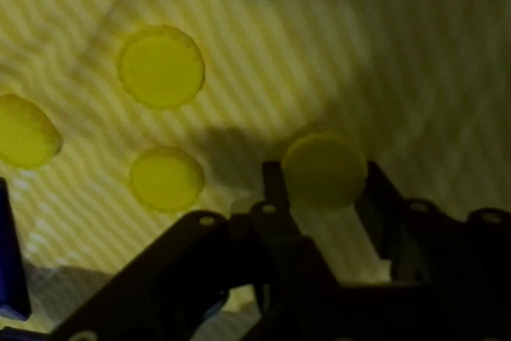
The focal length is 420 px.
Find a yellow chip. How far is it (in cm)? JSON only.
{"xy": [160, 60], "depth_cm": 15.6}
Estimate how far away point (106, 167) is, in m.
0.186
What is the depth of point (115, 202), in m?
0.196
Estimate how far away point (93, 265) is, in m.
0.218
